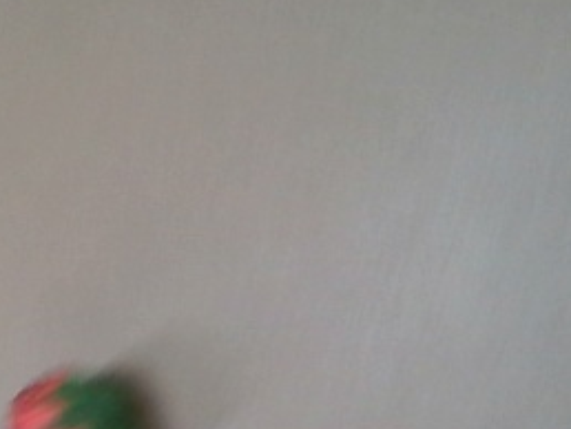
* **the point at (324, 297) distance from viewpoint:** 0.21 m
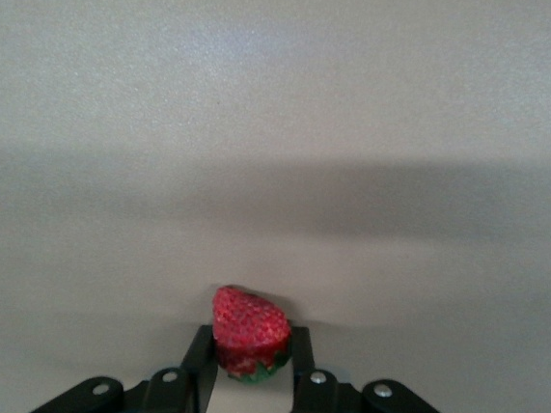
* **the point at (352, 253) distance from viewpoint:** 0.15 m
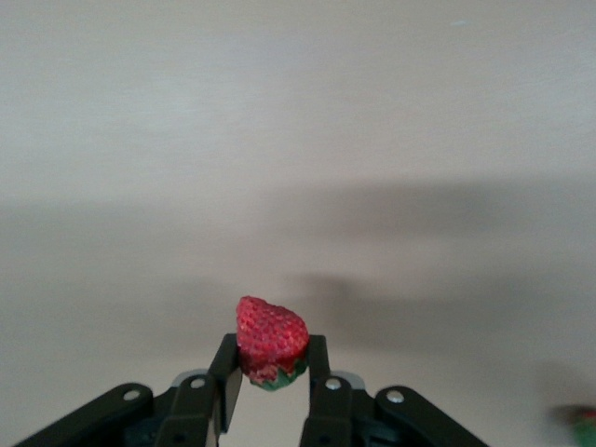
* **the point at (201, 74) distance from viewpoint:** 0.21 m
